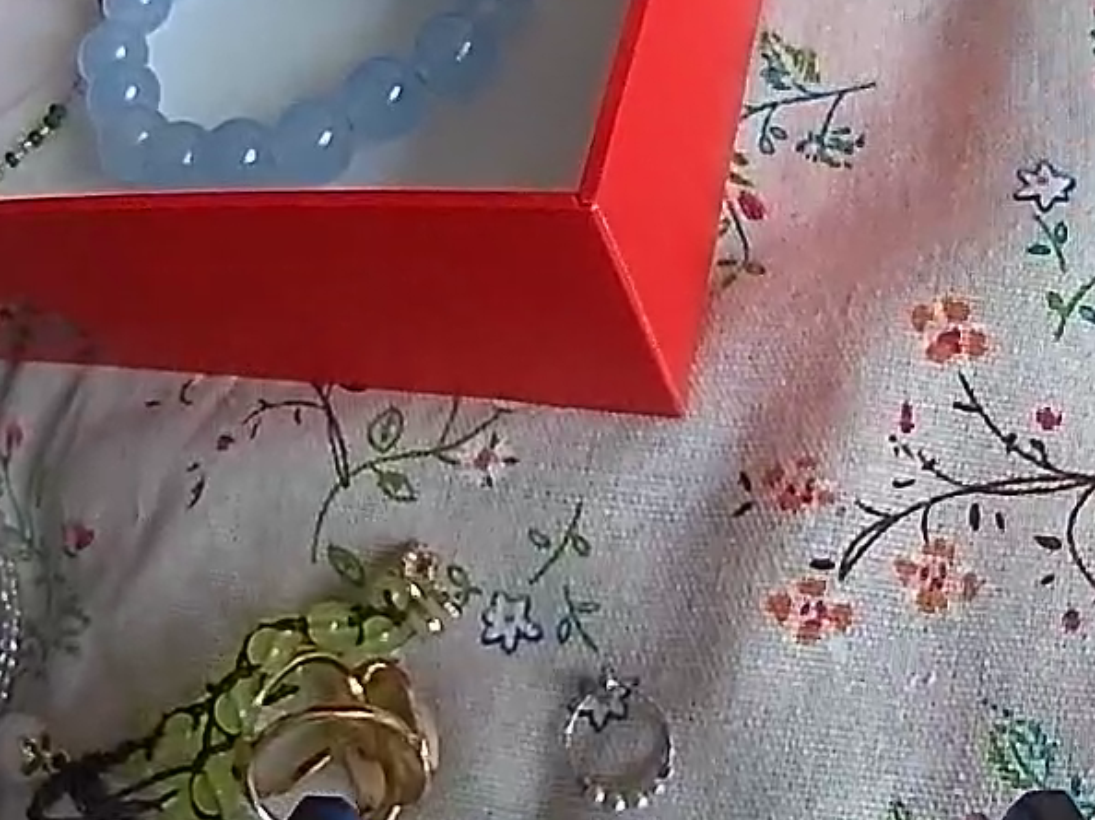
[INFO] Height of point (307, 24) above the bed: 34 millimeters
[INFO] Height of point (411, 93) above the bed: 40 millimeters
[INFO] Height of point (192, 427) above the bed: 0 millimeters
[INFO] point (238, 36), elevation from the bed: 33 millimeters
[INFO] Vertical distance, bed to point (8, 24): 28 millimeters
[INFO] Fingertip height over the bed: 19 millimeters
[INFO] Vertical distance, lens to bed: 153 millimeters
